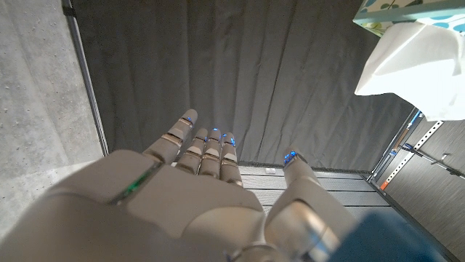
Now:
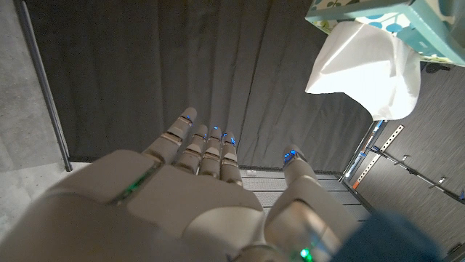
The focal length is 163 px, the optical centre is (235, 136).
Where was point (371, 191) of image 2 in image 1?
[403, 192]
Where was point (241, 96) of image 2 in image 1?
[265, 94]
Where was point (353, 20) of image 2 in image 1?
[413, 21]
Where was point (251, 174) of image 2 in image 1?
[269, 172]
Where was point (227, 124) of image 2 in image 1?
[250, 122]
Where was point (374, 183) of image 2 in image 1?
[406, 184]
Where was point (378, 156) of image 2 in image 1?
[412, 155]
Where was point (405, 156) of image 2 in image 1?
[444, 154]
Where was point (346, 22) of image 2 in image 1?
[404, 23]
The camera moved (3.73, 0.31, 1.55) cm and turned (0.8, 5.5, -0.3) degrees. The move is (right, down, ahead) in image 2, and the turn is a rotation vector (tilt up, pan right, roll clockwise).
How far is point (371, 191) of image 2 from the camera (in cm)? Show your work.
Same point in image 1: (403, 192)
Lens distortion: small, but non-square pixels can throw off triangulation
Estimated depth ~ 168.3 cm
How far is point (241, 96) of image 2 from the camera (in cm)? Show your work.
Same point in image 1: (265, 94)
Lens distortion: small
With the camera's turn undone = (265, 94) rotated by (-0.8, -5.5, 0.3) degrees = (249, 97)
Parallax in x = 249 - 241 = 8 px, too small to triangulate
Estimated depth ~ 73.2 cm
